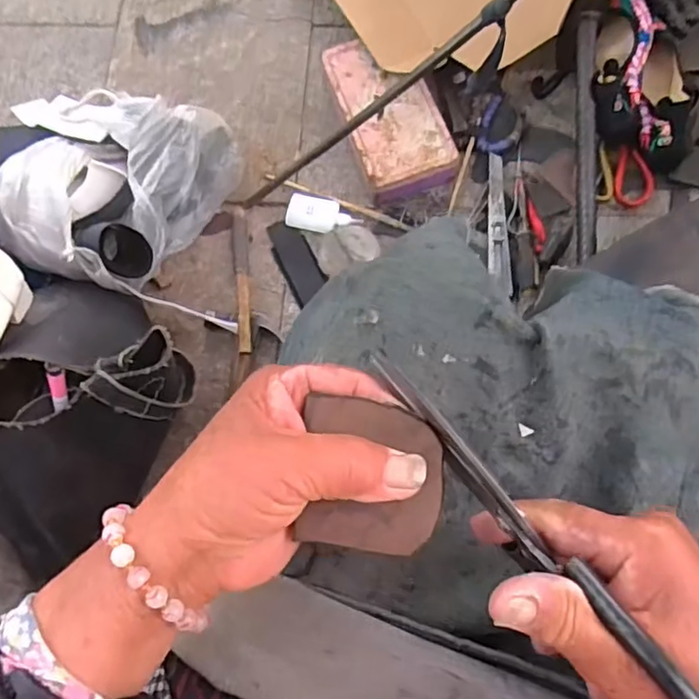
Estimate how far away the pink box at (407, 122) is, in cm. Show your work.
Opposite edges: (353, 40), (413, 196)
Actual size ≈ 22.3 cm
Size in pixels = sqrt((413 - 353)^2 + (196 - 40)^2) = 167 px
Focal length ≈ 620 px
Depth = focal length * actual size / size in pixels = 620 * 22.3 / 167 = 82.8 cm
